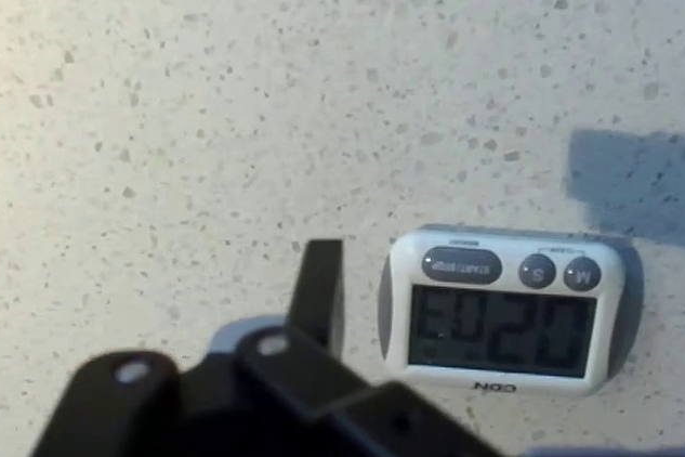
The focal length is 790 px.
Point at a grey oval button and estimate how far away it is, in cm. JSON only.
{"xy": [461, 263], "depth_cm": 27.1}
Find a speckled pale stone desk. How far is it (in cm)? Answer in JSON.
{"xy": [149, 63], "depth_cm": 26.7}
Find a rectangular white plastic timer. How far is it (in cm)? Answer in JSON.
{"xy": [503, 314], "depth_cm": 27.6}
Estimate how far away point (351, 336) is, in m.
0.303
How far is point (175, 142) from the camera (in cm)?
27.7
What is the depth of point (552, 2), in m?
0.250
